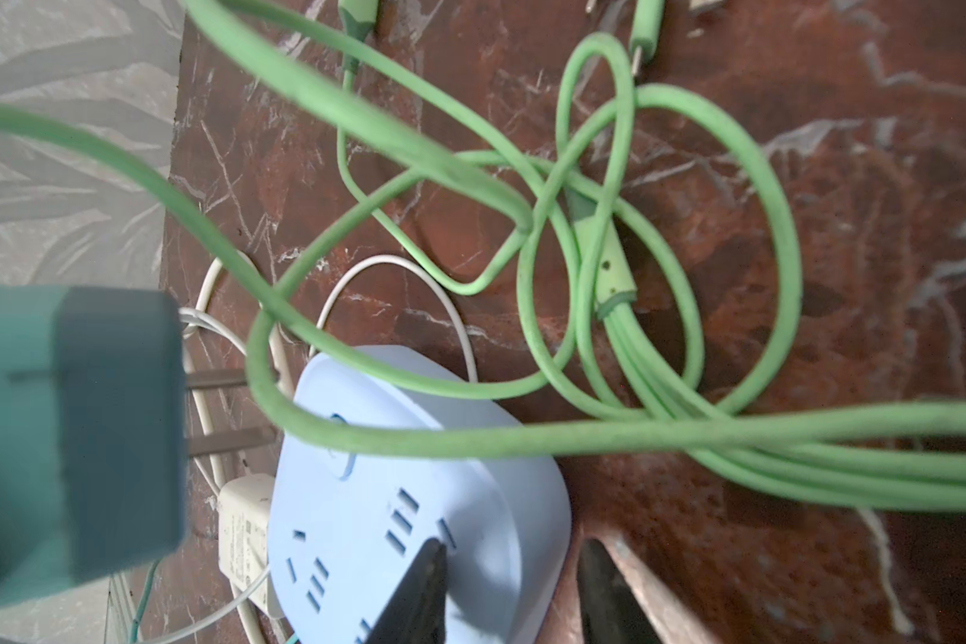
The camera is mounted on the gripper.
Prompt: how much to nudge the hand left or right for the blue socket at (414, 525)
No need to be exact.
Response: left: 0.02 metres

